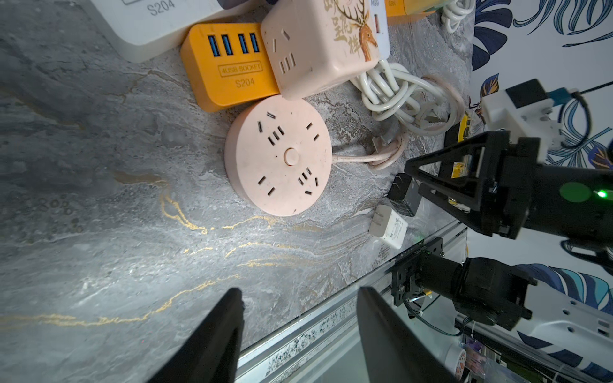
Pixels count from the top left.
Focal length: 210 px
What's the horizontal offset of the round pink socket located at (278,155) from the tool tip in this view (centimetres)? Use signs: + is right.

-2.0

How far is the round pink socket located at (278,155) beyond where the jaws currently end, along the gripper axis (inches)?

4.5

